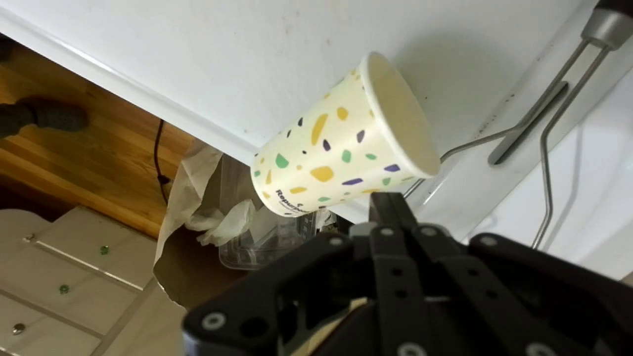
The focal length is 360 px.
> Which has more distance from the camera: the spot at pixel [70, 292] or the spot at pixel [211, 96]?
the spot at pixel [70, 292]
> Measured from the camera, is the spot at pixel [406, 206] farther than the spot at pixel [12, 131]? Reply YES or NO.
NO
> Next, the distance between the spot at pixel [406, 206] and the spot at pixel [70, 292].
~161.8 cm
